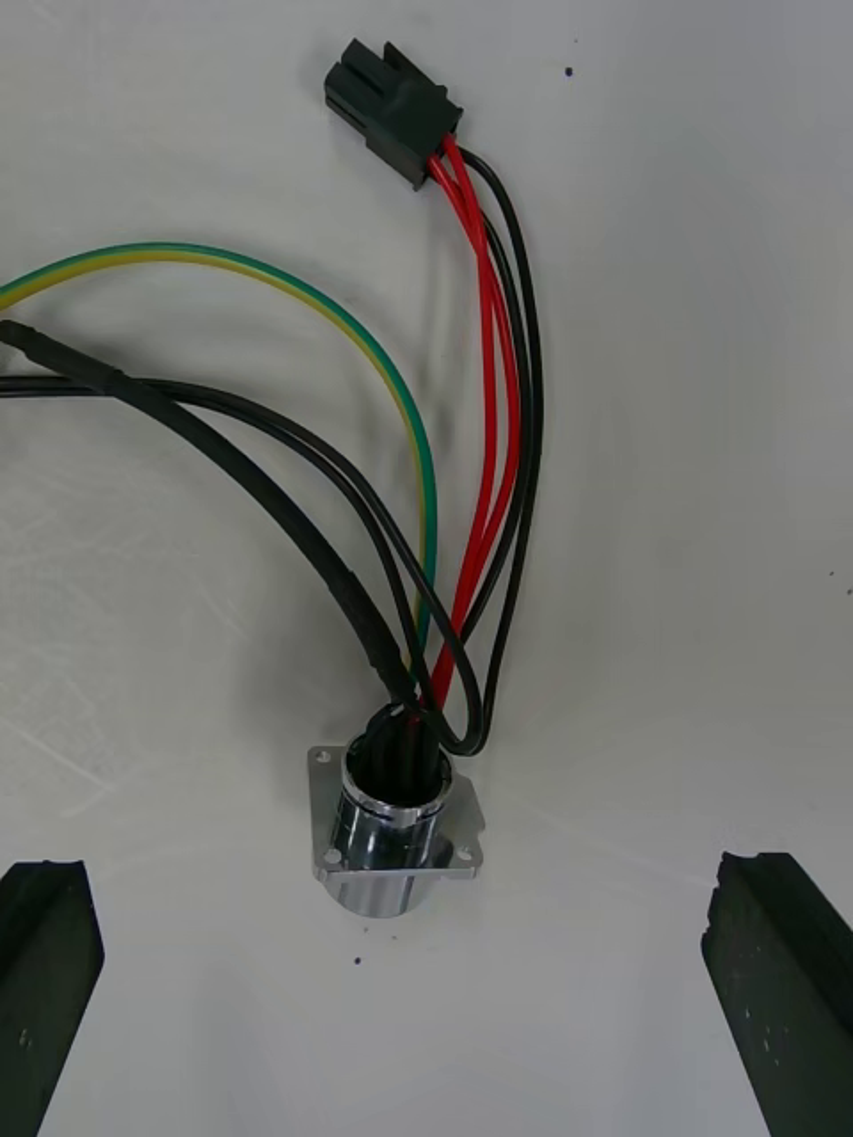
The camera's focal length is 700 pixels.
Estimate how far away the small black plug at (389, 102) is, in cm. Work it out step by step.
Actual span ≈ 2.4 cm
Edge pixels: (340, 60), (439, 146)
Apparent span = √((439 − 340)² + (146 − 60)²) = 131 px
Depth = focal length × actual span / apparent span = 700 × 2.4 / 131 = 12.8 cm
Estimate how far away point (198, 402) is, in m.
0.136
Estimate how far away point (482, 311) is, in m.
0.137
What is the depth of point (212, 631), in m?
0.142
